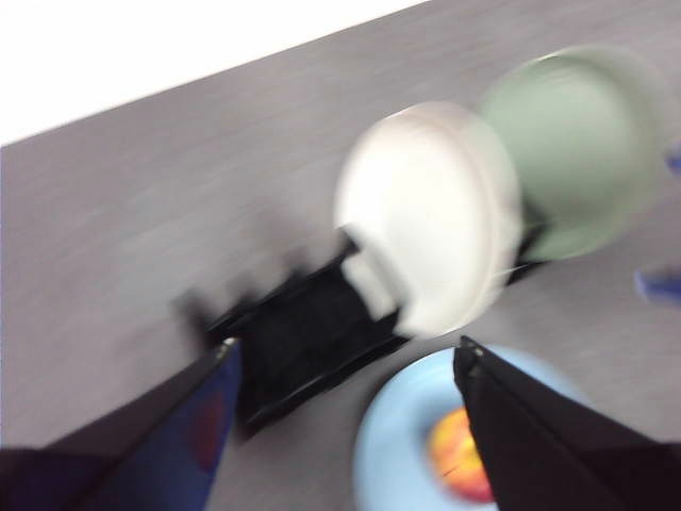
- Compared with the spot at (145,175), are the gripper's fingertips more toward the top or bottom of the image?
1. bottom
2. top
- 1. bottom
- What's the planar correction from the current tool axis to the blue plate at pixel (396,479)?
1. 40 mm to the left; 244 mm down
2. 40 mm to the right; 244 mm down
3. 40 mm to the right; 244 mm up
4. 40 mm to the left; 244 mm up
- 2. 40 mm to the right; 244 mm down
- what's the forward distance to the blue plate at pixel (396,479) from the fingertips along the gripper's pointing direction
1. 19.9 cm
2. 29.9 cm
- 1. 19.9 cm
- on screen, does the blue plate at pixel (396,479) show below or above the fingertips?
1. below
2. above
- 1. below
